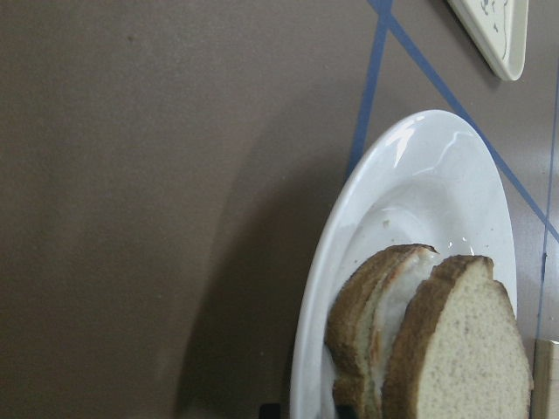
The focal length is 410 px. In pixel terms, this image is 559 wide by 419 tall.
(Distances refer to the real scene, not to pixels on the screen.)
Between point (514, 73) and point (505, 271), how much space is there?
19.0 cm

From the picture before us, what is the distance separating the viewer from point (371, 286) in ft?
0.557

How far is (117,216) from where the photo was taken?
4.98 inches

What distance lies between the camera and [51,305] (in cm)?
11.4

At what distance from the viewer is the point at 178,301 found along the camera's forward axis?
0.463ft

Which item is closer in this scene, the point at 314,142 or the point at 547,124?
the point at 314,142

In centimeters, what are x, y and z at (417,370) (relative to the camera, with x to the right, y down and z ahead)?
(4.9, 5.6, 14.2)

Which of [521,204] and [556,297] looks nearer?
[521,204]

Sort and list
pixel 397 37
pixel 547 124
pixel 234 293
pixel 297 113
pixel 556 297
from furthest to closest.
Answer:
pixel 556 297, pixel 547 124, pixel 397 37, pixel 297 113, pixel 234 293

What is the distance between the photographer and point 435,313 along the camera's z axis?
15.1cm

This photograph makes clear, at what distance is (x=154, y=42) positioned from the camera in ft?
0.440

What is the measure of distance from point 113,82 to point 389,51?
0.546ft

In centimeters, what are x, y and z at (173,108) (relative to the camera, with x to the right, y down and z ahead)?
(-3.6, -3.5, 13.9)

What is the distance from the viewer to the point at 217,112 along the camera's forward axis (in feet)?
0.497

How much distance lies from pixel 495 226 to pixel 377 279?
13.6 cm

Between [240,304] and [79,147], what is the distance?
0.082 m

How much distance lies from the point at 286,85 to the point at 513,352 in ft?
0.566

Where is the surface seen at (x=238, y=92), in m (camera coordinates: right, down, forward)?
(-0.016, -0.047, 0.158)

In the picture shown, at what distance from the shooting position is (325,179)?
0.195 meters

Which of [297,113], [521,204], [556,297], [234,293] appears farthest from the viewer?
[556,297]

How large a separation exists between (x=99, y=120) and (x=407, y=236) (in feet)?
0.542

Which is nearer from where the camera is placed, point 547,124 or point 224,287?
point 224,287

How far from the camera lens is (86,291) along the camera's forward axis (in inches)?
4.72
